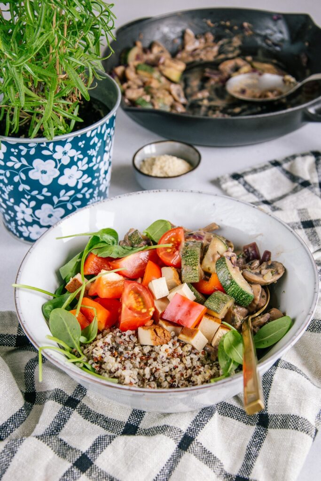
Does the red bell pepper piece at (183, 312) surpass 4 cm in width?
no
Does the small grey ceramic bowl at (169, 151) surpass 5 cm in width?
yes
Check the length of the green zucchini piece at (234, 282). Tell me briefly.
Around 4.3 cm long.
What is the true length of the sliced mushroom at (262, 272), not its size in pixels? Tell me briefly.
3.5 cm end to end.
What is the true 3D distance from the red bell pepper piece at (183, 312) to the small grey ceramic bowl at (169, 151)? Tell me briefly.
It's about 29.3 cm.
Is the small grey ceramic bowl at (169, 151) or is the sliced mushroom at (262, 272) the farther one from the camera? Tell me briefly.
The farther one is the small grey ceramic bowl.
